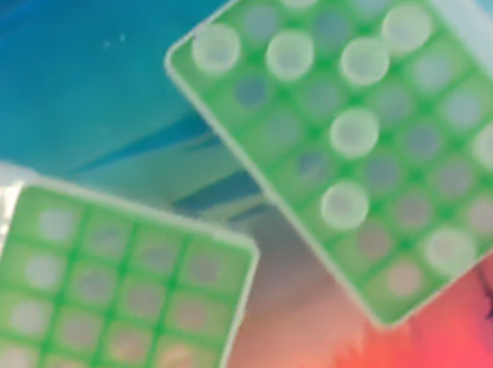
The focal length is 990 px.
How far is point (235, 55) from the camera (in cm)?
32.5
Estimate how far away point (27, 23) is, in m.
0.475
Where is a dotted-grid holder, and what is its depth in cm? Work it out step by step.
Location: (342, 93)
Edges: (274, 198), (461, 43)
Size in the image = √((461 - 274)² + (198 - 43)²) = 243 px
Physical size ≈ 8.3 cm
Distance from the camera = focal length × physical size / size in the image = 990 × 8.3 / 243 = 33.8 cm
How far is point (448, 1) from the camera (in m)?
0.340
